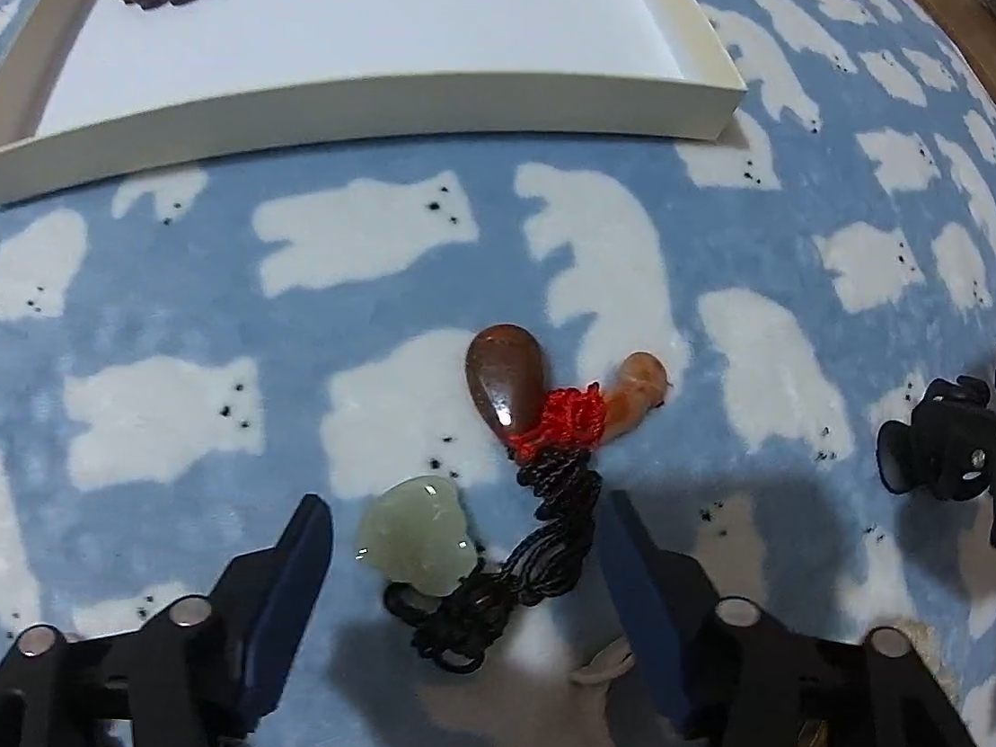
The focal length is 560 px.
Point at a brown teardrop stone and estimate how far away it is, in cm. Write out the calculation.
Position in the image: (505, 368)
Edge pixels: (488, 327), (529, 429)
Span in pixels = √((529 − 488)² + (429 − 327)²) = 110 px
Physical span ≈ 3.4 cm
Distance = focal length × physical span ÷ span in pixels = 560 × 3.4 ÷ 110 = 17.3 cm
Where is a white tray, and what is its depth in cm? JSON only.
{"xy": [400, 3], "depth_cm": 22.7}
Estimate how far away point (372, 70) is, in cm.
21.1
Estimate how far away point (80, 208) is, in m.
0.184
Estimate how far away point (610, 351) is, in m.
0.180
